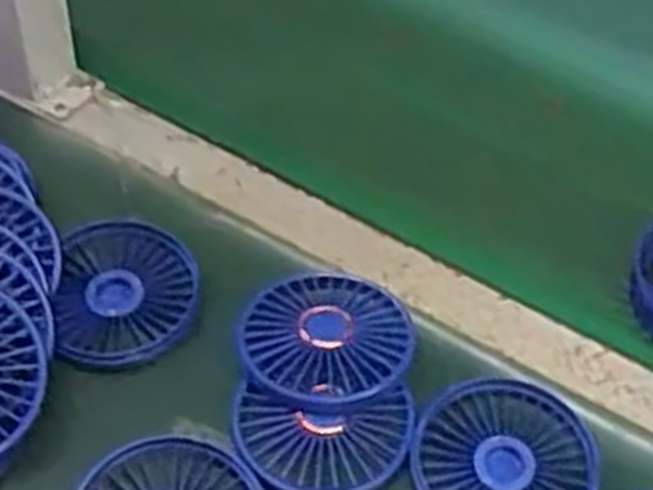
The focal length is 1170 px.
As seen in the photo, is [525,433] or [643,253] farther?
[643,253]

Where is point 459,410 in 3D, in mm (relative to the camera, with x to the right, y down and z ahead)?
(65, 81, 565)

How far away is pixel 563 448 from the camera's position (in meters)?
0.554

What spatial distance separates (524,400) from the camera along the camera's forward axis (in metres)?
0.570

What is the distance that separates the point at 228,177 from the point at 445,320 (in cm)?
15.3

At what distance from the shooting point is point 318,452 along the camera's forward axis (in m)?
0.553

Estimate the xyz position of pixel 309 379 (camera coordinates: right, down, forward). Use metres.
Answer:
(-0.008, 0.066, 0.567)

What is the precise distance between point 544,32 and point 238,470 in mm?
409

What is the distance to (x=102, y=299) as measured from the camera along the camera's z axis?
60.5cm

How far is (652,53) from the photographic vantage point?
0.776m

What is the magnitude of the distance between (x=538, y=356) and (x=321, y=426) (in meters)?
0.123

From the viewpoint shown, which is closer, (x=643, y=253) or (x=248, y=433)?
(x=248, y=433)

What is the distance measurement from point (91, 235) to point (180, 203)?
55mm

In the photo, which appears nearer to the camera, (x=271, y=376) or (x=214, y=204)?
(x=271, y=376)

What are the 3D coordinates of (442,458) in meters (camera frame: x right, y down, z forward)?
(0.055, 0.102, 0.555)

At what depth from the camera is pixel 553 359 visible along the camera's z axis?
1.955 ft

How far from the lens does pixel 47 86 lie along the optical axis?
0.684 m

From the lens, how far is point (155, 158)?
66.9 centimetres

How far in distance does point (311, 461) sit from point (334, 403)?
30 millimetres

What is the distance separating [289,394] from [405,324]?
0.230 feet

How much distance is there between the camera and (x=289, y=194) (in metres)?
0.662
